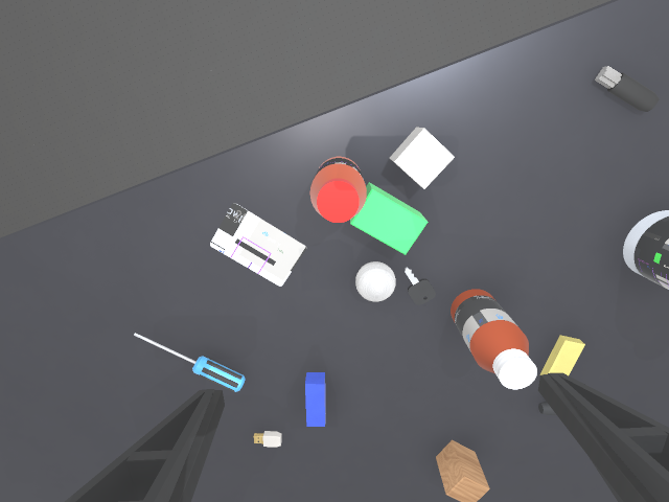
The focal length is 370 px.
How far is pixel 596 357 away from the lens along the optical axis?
1.371 ft

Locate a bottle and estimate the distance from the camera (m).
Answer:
(338,190), 0.259 m

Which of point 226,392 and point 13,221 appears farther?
point 13,221

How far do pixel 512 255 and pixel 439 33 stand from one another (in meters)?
0.736

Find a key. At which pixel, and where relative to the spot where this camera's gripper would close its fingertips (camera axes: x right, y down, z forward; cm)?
[419, 289], offset (7.8, 0.8, 30.3)

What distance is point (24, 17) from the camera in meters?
0.895

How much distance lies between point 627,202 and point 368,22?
0.752 metres

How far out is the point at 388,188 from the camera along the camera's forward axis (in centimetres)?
35.9

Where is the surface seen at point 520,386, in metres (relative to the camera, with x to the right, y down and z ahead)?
(0.151, 0.110, 0.303)

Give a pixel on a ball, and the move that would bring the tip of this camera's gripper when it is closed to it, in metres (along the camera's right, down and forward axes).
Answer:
[375,281], offset (0.028, -0.003, 0.263)

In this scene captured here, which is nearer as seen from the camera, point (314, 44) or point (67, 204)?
point (314, 44)

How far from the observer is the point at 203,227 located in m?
0.375

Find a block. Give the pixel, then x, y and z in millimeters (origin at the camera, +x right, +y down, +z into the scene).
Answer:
[389,220], at (49, -27, 329)

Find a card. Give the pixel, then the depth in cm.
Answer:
(257, 245), 38.0 cm

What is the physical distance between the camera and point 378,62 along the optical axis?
914mm

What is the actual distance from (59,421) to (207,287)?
27.9 centimetres

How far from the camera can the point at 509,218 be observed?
0.367 meters

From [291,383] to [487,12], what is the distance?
3.069 ft

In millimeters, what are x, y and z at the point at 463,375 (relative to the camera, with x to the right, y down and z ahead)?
(149, 145, 430)

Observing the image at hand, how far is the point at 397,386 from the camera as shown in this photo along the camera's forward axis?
1.431 feet

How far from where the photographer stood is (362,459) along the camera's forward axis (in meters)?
0.475

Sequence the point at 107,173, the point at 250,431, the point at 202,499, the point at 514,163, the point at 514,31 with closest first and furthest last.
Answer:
the point at 514,163
the point at 250,431
the point at 202,499
the point at 514,31
the point at 107,173
